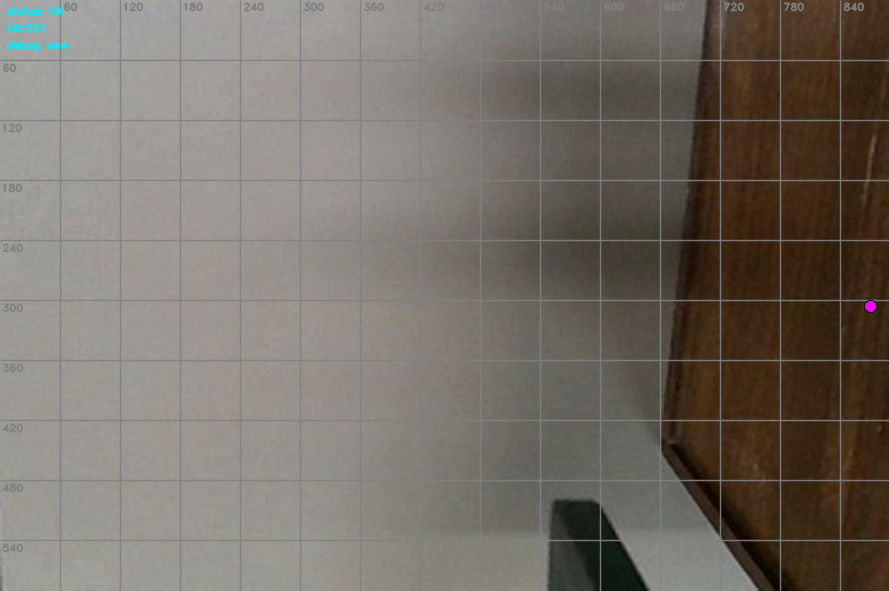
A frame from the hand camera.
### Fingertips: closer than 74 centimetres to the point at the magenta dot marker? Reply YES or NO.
YES

